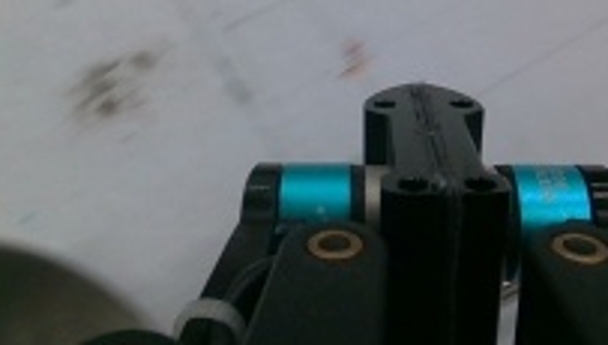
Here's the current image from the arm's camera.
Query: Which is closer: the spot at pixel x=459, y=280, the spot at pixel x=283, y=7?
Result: spot at pixel x=459, y=280
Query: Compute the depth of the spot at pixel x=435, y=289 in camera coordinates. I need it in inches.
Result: 3
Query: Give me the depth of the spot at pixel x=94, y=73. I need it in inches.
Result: 6
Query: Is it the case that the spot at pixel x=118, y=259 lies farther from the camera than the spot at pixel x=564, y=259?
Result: Yes
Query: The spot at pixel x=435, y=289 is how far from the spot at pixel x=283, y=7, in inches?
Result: 4
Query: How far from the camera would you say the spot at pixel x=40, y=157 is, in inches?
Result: 5
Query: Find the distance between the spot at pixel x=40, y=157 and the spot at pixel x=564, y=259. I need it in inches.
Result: 4
